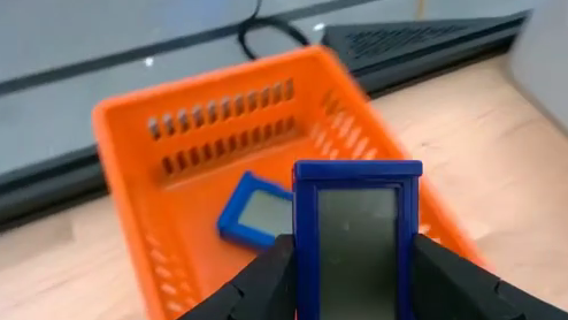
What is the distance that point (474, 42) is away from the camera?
270mm

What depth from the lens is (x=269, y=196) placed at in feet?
0.652

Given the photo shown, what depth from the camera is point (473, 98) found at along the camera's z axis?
0.262 m

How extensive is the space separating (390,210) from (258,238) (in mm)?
97

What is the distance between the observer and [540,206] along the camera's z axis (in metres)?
0.212

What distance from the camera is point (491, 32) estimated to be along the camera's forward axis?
27.7cm

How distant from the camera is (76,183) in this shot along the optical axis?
0.634ft

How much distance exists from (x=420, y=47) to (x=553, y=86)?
0.095 m

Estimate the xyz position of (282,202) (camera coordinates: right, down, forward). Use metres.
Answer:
(-0.001, 0.022, 0.197)

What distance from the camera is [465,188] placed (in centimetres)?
21.8

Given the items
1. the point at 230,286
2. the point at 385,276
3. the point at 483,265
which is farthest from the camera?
the point at 483,265

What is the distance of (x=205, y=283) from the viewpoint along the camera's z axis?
7.07 inches

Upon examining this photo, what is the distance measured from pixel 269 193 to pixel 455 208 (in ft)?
0.359

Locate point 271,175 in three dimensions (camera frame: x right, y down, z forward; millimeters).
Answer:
(-6, 9, 215)

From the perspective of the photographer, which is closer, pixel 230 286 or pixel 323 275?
pixel 230 286

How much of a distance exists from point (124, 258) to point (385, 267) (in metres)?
0.141

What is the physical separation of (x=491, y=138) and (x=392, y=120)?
0.068 metres

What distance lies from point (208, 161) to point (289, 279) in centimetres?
13.8

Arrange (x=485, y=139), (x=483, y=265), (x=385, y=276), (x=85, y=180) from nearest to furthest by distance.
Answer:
1. (x=385, y=276)
2. (x=483, y=265)
3. (x=85, y=180)
4. (x=485, y=139)

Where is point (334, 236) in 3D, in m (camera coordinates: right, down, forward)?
(0.014, 0.021, 0.101)

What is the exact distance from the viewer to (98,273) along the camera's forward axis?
18.4 centimetres

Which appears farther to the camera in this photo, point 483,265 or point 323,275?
point 483,265

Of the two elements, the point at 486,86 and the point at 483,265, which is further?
the point at 486,86
